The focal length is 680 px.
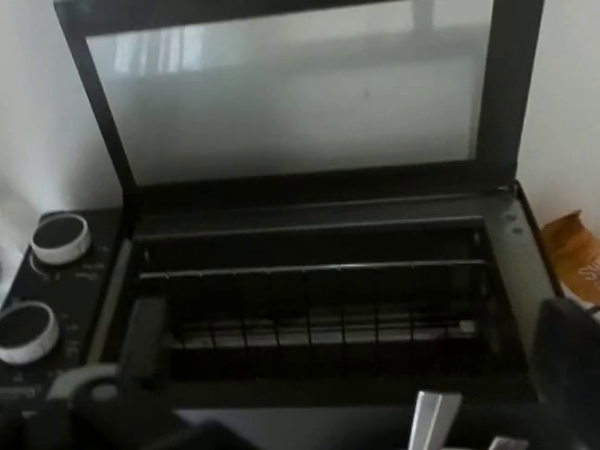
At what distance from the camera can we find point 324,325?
0.529m

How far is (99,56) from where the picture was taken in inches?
16.63

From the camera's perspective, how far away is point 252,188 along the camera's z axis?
1.626 feet

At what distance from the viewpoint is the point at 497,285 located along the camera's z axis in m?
0.446

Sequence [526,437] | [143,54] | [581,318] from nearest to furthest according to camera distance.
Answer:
[581,318] → [526,437] → [143,54]

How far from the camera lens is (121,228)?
0.495 m

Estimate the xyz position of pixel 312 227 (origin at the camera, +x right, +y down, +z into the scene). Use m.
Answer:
(0.008, 0.002, 0.491)

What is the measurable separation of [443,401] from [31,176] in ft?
1.184

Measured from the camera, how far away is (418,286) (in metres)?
0.505

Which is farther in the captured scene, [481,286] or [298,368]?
[298,368]

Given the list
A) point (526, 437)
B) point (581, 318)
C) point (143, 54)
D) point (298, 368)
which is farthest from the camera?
point (298, 368)

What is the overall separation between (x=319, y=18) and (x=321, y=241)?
0.152 metres

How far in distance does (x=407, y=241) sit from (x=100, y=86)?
9.36 inches

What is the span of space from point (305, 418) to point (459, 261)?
189mm

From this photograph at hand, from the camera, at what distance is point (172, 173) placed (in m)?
0.502

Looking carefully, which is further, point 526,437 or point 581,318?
point 526,437

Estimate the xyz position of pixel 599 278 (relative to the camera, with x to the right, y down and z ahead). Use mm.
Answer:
(217, 40, 524)

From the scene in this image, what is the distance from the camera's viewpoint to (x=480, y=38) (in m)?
0.453

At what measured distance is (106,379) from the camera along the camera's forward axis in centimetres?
11.3

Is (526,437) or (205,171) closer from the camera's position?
(526,437)

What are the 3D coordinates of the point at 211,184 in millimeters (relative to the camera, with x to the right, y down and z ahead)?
(-65, -29, 494)

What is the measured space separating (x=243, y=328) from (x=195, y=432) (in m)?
0.448

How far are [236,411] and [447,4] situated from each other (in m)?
0.282
